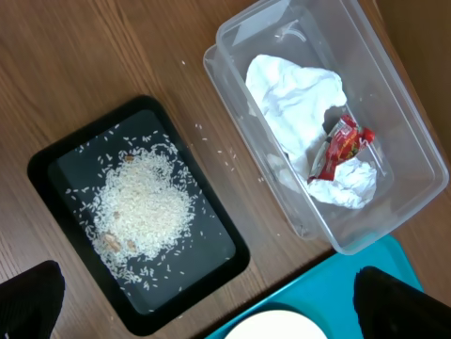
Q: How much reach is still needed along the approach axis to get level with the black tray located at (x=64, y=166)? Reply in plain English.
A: 29.8 cm forward.
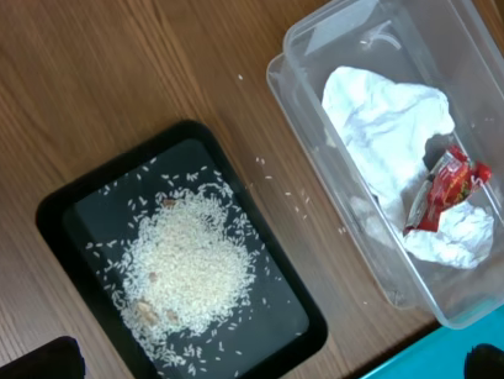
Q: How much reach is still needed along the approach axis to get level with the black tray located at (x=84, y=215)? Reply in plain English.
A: 29.7 cm forward.
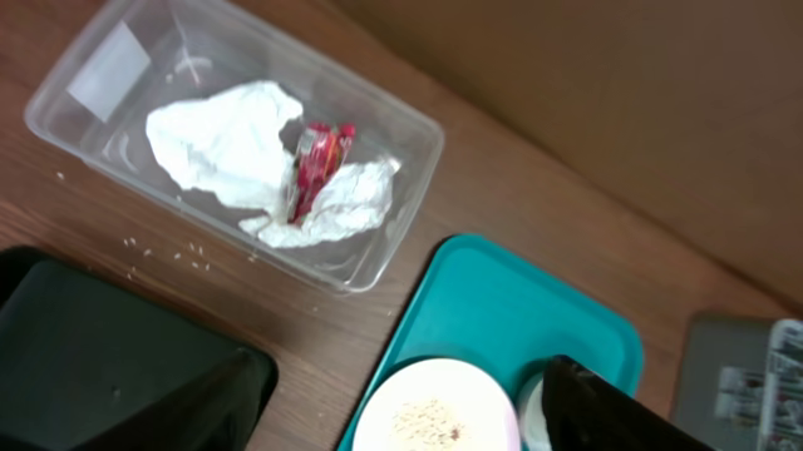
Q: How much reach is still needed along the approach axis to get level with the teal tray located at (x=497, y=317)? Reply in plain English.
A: 32.4 cm forward.
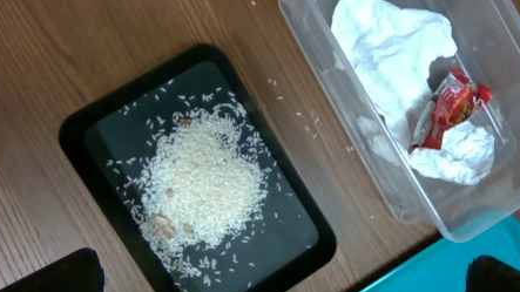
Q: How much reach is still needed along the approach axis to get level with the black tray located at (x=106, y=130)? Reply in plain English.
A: 29.9 cm forward.
